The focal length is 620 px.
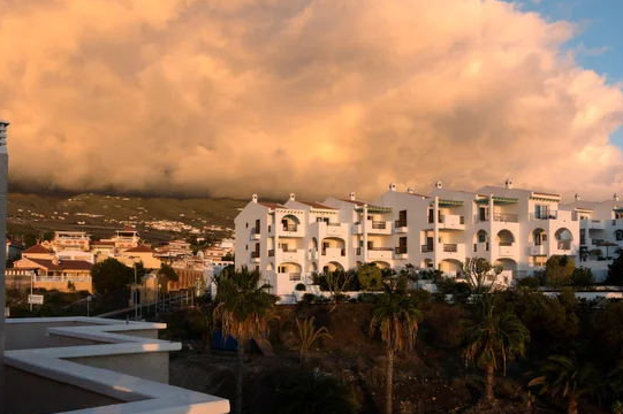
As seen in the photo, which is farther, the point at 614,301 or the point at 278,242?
the point at 278,242

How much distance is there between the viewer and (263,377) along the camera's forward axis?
3597 centimetres

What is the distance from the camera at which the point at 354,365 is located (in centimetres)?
3749

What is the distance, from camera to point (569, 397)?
31350 millimetres

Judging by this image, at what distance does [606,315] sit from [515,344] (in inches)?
319

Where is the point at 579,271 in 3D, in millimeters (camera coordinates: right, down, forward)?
(21883, 5313, 50844)

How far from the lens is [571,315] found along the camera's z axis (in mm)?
37750

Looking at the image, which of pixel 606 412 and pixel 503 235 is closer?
pixel 606 412

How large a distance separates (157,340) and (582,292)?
4087 centimetres

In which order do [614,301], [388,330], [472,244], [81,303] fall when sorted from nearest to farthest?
1. [388,330]
2. [614,301]
3. [472,244]
4. [81,303]

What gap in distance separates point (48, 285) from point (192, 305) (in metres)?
25.3

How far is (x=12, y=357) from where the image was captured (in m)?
7.47

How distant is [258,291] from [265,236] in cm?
2971

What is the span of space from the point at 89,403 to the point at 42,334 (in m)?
6.22

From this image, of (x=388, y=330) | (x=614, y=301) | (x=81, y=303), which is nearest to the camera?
(x=388, y=330)

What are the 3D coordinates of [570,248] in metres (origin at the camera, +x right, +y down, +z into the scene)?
(23.18, 3.77, 55.78)

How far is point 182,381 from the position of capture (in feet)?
123

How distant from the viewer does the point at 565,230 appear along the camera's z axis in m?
57.8

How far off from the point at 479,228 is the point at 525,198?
5200 millimetres

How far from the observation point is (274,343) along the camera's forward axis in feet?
147

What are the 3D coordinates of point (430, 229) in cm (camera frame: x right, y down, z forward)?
(1083, 206, 5677)

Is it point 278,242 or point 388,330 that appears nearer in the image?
point 388,330

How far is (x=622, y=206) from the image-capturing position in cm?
6748
